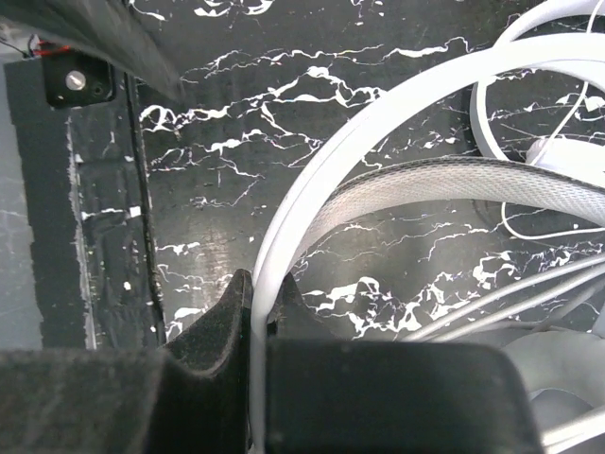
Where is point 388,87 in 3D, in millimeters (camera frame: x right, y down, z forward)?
(85, -138, 410)

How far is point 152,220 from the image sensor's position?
0.409 m

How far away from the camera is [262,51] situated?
41.2cm

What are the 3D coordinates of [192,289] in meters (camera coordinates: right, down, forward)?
(-0.110, 0.063, 0.405)

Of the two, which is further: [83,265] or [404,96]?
[83,265]

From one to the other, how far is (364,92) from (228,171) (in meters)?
0.157

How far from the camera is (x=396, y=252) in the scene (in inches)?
15.98

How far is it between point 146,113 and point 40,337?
25.2 cm

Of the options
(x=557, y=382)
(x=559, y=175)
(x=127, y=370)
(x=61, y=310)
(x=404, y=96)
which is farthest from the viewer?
(x=61, y=310)

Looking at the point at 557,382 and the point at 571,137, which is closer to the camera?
the point at 557,382

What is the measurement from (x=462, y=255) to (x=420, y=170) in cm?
31.2

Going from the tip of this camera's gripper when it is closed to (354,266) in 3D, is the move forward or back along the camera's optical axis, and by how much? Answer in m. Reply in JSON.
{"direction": "forward", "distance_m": 0.257}

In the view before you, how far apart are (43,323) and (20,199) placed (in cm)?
12.9

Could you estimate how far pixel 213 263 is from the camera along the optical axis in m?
0.406

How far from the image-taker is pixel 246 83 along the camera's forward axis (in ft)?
1.348

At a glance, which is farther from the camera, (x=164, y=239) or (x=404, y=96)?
(x=164, y=239)

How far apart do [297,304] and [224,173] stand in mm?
320

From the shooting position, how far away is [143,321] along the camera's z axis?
1.331 ft

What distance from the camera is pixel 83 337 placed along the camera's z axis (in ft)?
1.323

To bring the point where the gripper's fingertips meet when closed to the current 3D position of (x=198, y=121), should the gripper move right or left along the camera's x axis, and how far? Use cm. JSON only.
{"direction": "left", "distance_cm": 9.1}

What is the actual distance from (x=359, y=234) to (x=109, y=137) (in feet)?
0.895

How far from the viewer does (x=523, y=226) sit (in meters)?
0.406

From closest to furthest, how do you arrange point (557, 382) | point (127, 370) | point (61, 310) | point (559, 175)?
point (127, 370) → point (559, 175) → point (557, 382) → point (61, 310)

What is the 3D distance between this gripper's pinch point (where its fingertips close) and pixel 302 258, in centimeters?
25.8

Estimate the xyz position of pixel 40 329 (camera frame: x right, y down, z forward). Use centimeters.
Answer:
(-26.8, 10.5, 40.4)

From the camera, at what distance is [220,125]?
1.344ft

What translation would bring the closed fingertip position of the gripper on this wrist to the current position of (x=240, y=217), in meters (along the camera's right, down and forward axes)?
(-0.048, -0.029, 0.259)
